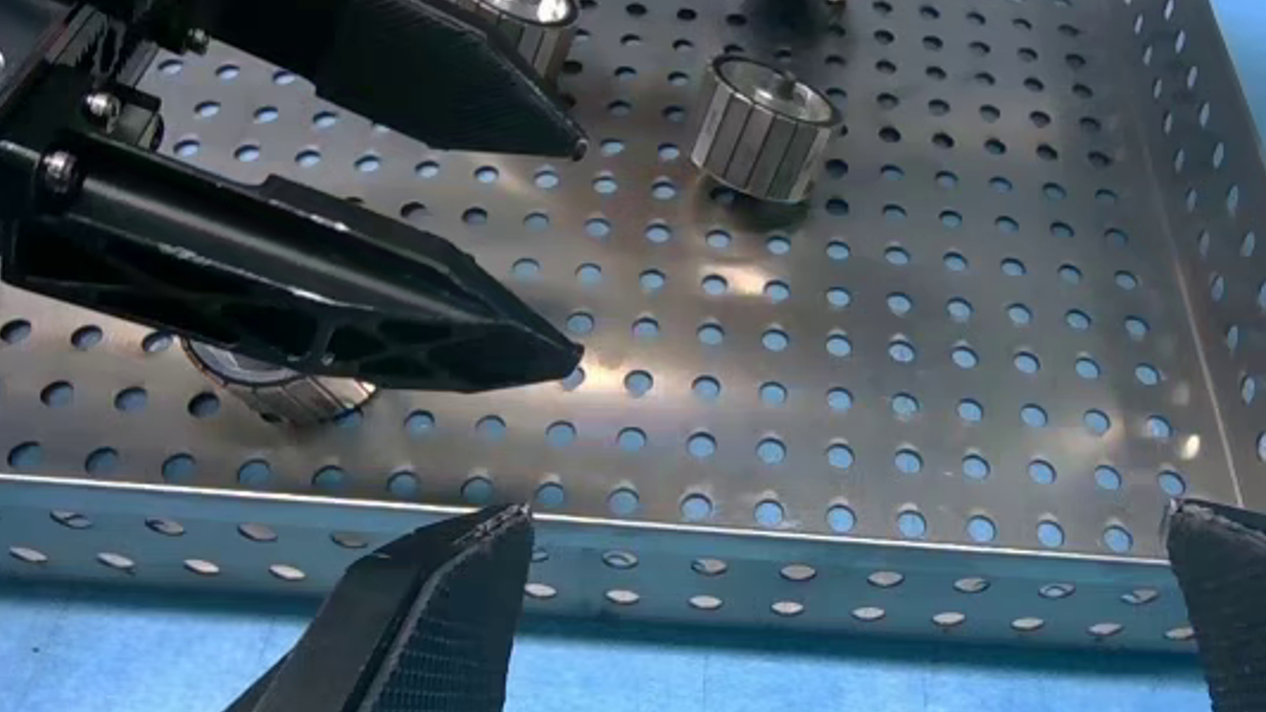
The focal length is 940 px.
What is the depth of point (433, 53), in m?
0.18
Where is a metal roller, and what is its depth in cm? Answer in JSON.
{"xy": [766, 124], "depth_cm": 21.6}
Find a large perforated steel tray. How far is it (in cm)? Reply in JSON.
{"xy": [913, 404], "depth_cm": 21.1}
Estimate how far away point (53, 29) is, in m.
0.12
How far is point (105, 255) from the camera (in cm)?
12.2
